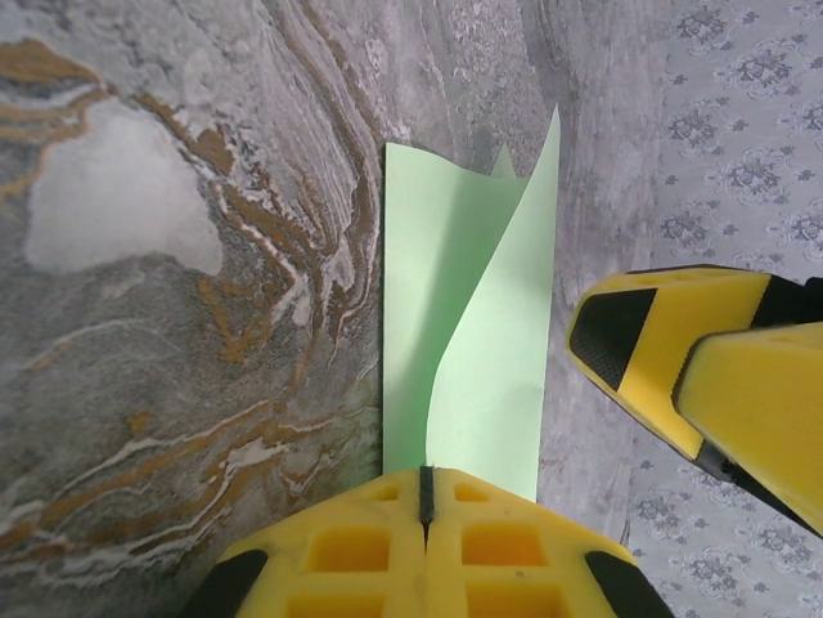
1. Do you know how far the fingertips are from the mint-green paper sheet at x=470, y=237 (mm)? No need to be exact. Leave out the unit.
64
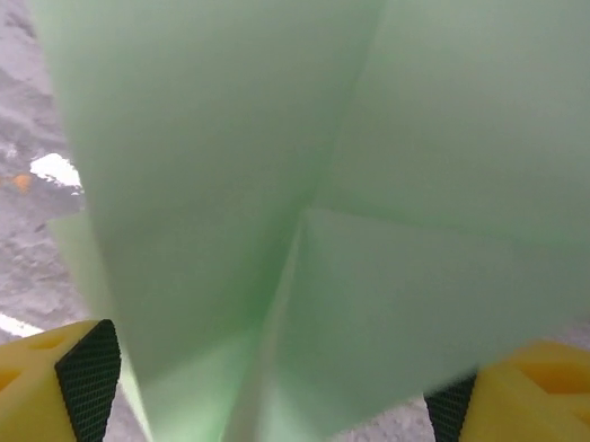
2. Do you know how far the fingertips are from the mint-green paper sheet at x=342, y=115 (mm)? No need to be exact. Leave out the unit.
50
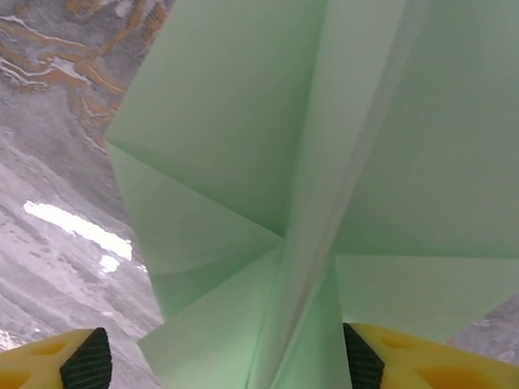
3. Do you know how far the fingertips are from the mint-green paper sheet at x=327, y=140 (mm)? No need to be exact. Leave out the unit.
57
